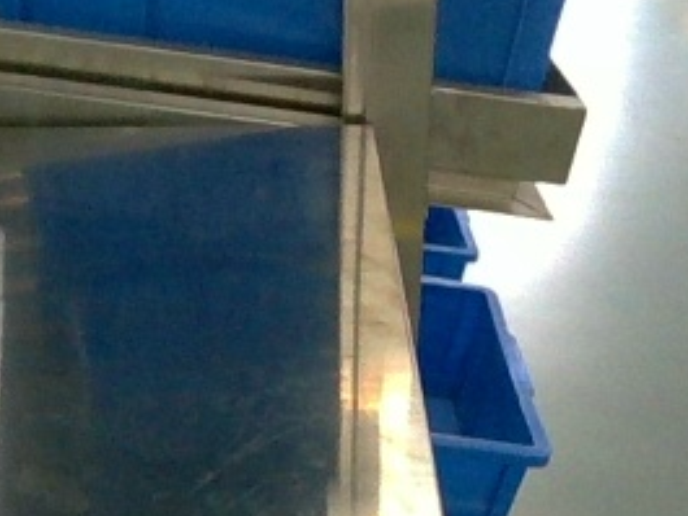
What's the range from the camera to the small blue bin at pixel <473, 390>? 1.342 meters
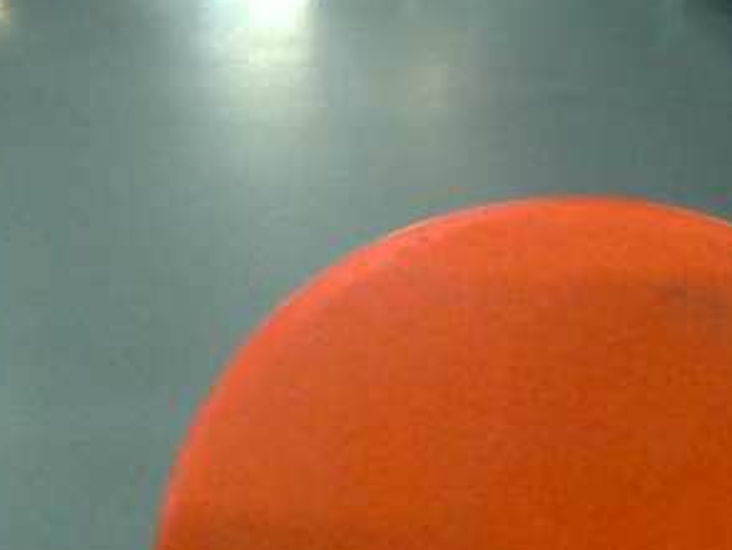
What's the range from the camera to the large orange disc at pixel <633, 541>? 0.066 meters
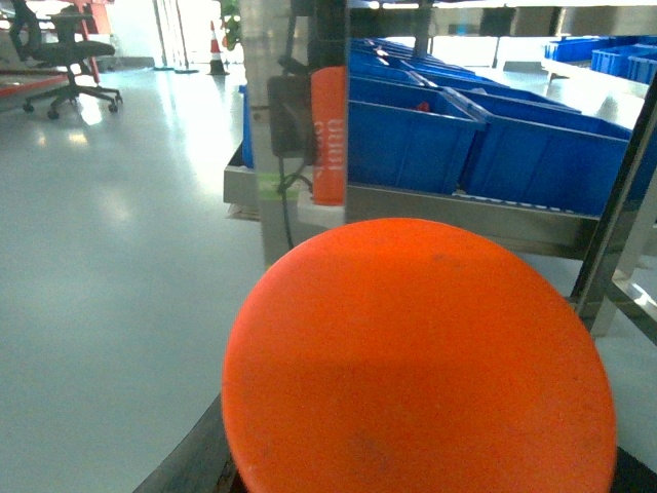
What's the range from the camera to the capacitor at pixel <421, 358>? 0.067 meters
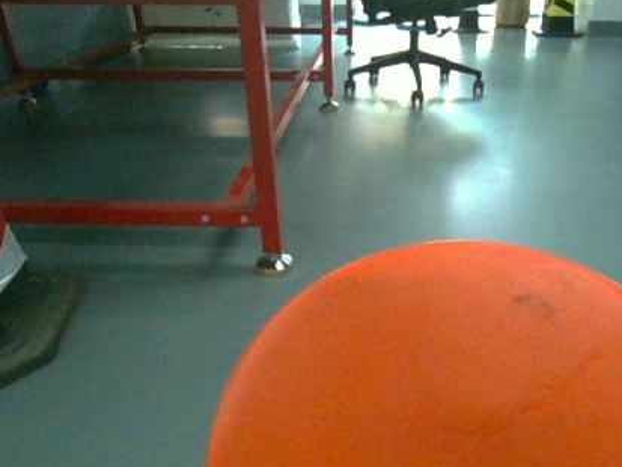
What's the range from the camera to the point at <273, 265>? 1.342 meters
